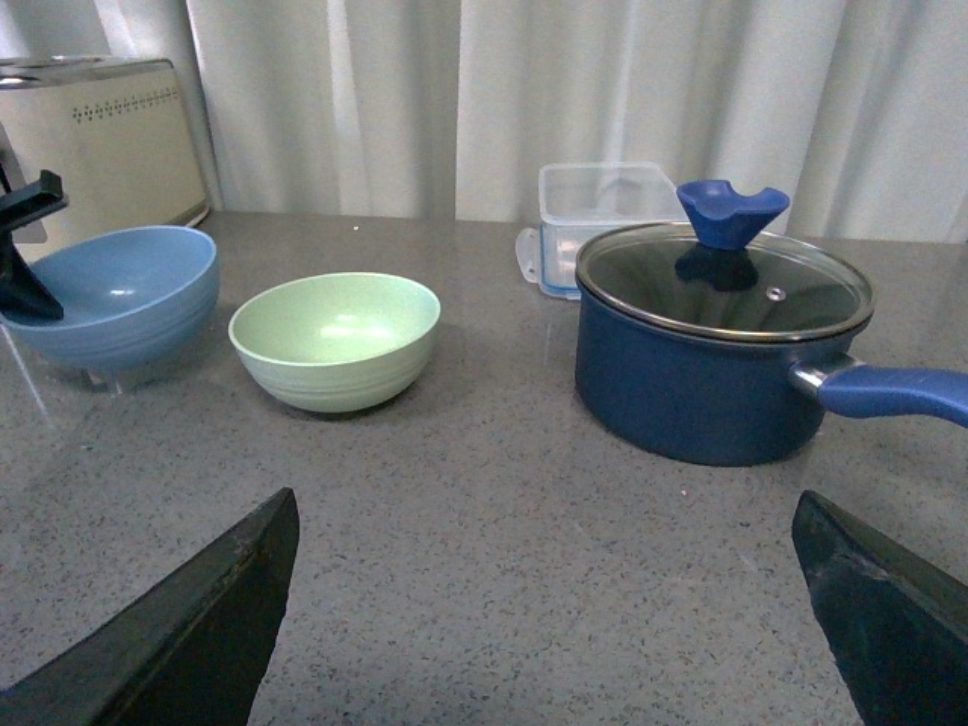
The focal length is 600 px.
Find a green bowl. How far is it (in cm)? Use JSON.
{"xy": [335, 344], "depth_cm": 44.2}
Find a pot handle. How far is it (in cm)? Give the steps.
Location: (855, 389)
Edge pixels: (877, 414), (881, 368)
Span in pixels = sqrt((881 - 877)^2 + (414 - 368)^2) = 46 px
Actual span ≈ 2.2 cm
Depth = focal length * actual span / span in pixels = 600 * 2.2 / 46 = 28.7 cm
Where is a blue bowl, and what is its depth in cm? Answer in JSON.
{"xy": [136, 291], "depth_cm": 46.5}
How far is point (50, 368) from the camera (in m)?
0.445
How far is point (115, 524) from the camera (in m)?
0.310
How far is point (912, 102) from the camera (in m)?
0.620
